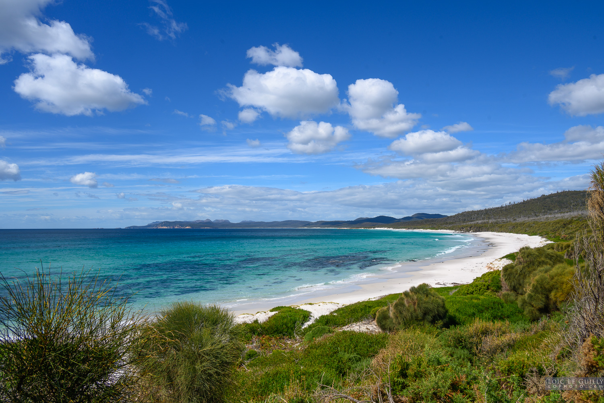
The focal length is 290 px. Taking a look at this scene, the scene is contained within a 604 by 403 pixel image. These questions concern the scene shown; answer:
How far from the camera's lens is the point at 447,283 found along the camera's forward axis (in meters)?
22.9

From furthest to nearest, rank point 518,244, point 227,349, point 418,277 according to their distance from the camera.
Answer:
point 518,244 > point 418,277 > point 227,349

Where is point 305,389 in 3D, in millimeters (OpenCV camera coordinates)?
(77, 3761, 5758)

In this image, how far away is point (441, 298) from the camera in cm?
996

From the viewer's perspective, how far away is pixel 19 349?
2.70m

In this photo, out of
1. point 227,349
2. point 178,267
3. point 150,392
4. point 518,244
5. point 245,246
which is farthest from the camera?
point 245,246

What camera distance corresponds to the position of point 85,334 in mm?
3025

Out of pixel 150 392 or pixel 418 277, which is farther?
pixel 418 277

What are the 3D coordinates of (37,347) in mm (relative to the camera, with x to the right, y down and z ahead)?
(-2535, 1400, 2752)

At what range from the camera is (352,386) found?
5.71 metres

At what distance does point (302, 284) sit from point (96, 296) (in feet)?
78.3

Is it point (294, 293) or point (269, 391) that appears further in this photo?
point (294, 293)

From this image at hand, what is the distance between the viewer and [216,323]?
21.1 ft

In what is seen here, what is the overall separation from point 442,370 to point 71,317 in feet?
19.3

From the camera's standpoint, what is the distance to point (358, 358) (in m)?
7.77

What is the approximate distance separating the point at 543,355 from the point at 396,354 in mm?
2797

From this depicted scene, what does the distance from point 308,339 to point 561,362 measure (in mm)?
7291

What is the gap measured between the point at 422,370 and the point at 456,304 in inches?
330

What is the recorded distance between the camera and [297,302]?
1925 cm

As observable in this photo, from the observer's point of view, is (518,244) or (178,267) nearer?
(178,267)

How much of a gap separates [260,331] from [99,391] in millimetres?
9380

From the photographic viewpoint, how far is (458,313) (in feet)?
35.6

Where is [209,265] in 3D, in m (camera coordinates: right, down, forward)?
(-12.53, 8.62, 38.75)
